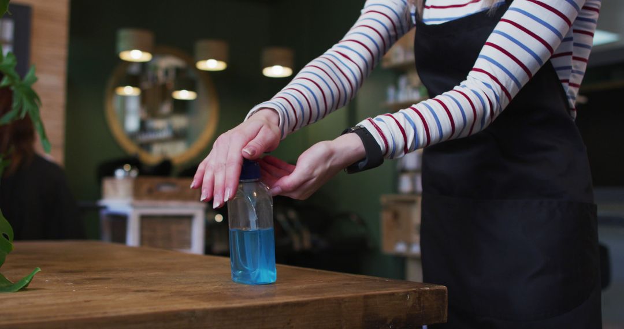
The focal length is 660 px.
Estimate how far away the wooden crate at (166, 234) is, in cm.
373.8
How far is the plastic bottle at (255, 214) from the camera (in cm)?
79.3
